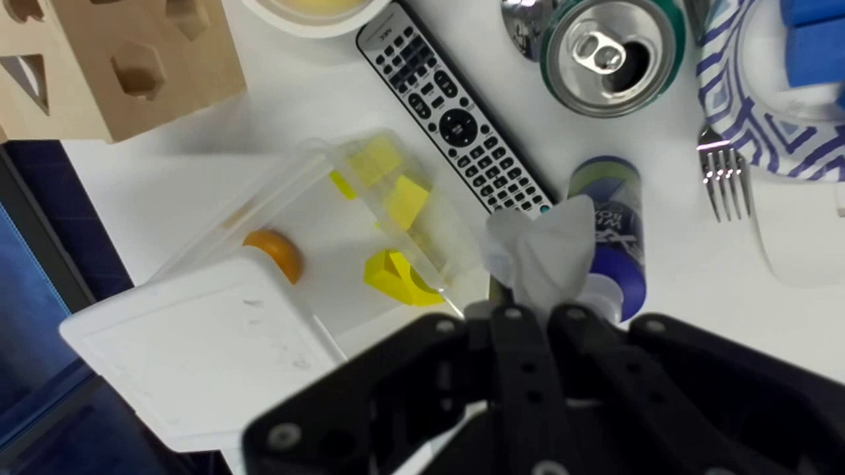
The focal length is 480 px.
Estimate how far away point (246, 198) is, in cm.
49.5
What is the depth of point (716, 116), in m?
0.282
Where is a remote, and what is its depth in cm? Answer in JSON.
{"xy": [400, 50], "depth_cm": 34.7}
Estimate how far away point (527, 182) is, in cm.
36.2
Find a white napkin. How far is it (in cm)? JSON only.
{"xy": [541, 249], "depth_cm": 15.7}
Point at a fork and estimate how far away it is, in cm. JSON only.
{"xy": [723, 162], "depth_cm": 32.3}
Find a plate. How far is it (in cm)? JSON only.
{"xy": [779, 121], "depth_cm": 29.8}
